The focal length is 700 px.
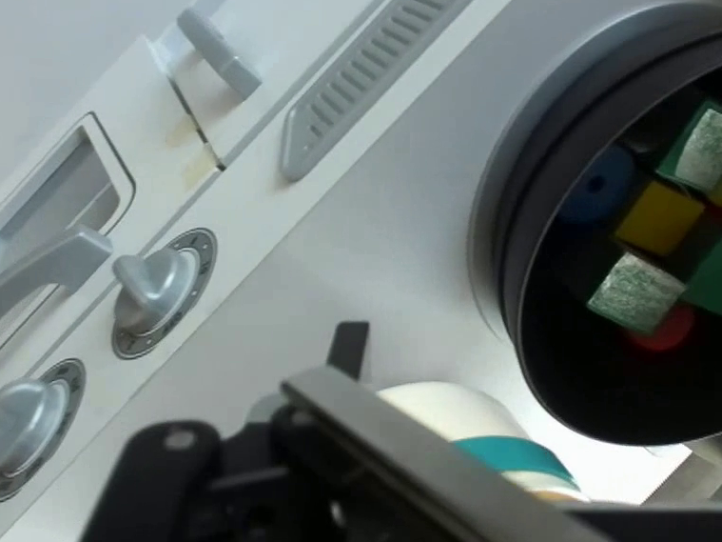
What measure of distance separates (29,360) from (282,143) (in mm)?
154

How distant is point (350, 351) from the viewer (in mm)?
141

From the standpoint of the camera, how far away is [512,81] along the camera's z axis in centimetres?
24.2

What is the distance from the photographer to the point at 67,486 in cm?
25.1

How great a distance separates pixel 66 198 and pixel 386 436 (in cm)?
42.8

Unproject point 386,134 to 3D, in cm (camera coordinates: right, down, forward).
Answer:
(0.9, -4.6, 23.5)

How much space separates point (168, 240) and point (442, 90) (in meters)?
0.14

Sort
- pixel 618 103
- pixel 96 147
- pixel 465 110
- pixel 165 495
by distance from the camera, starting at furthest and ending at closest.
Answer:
pixel 96 147, pixel 465 110, pixel 618 103, pixel 165 495

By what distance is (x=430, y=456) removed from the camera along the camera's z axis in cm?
9.5

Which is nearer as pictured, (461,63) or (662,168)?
(461,63)

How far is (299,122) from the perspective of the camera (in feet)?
0.94

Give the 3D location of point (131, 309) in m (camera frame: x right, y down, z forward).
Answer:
(-0.087, 0.014, 0.278)

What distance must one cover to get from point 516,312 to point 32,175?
0.41 metres

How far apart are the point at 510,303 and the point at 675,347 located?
0.327 feet

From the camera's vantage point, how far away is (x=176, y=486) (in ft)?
0.32

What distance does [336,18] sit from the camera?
325mm

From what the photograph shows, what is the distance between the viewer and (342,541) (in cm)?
10.2

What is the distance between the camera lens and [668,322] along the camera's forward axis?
291 mm

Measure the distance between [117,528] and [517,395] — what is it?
0.25 meters

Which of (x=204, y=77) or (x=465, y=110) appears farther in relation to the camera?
(x=204, y=77)

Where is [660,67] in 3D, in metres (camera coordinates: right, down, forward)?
(0.097, -0.066, 0.216)

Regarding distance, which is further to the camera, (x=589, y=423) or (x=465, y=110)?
(x=589, y=423)

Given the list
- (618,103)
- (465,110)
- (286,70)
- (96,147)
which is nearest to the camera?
(618,103)
